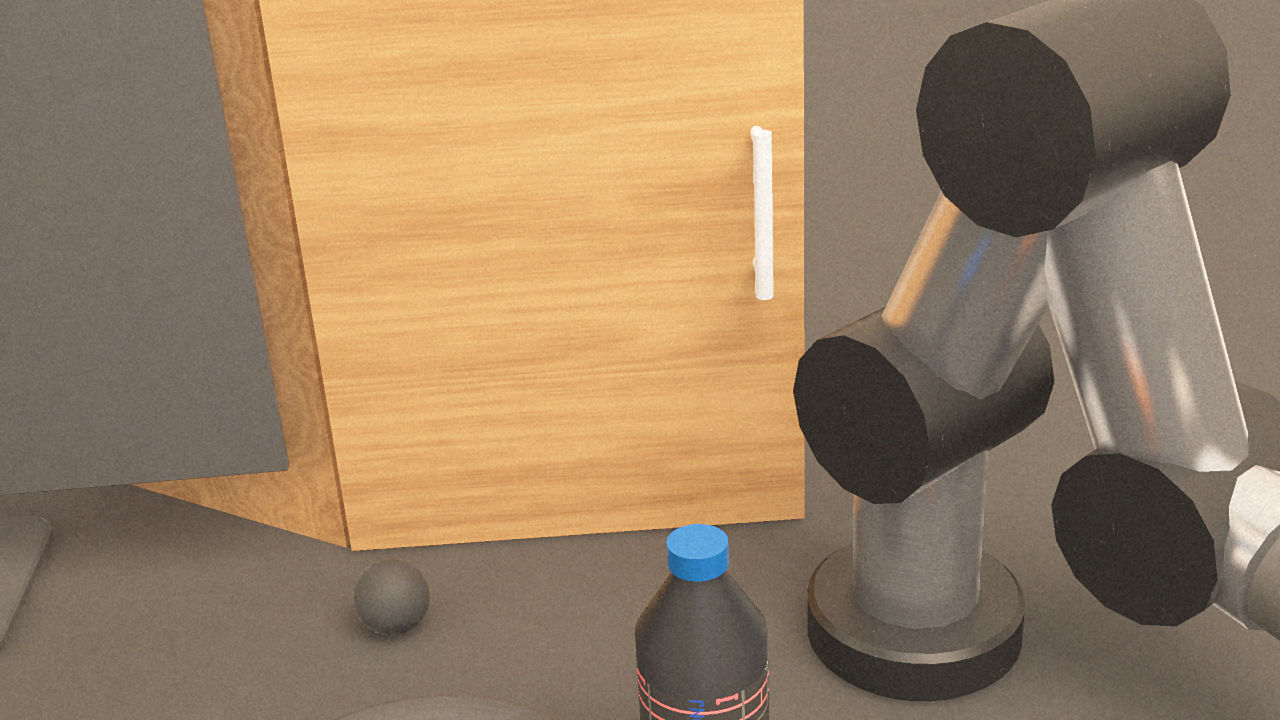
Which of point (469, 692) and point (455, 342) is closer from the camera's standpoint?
point (469, 692)

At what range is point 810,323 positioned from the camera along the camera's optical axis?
1.341 meters

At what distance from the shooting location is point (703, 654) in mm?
746

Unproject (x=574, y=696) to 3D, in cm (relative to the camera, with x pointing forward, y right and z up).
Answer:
(92.1, -3.9, -20.1)

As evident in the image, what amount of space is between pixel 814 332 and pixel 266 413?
0.517 m

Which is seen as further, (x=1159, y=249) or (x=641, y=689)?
(x=641, y=689)

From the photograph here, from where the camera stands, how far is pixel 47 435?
3.236 feet

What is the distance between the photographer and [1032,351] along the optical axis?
0.854 metres

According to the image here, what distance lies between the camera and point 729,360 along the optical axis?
101.0cm

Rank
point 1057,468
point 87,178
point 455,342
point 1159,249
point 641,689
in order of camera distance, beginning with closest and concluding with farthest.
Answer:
1. point 1159,249
2. point 641,689
3. point 87,178
4. point 455,342
5. point 1057,468

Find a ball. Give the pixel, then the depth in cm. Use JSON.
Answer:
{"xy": [391, 596], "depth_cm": 95.5}

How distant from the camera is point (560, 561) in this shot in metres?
1.045

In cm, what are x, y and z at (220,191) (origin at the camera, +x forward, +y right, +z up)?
(92.0, -25.1, 10.1)

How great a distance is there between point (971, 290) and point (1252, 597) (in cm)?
20.7

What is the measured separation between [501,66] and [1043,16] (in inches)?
13.56

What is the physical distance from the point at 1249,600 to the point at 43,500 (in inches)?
33.06

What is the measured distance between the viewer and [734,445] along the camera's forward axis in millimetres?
1040

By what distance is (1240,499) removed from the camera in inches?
30.78
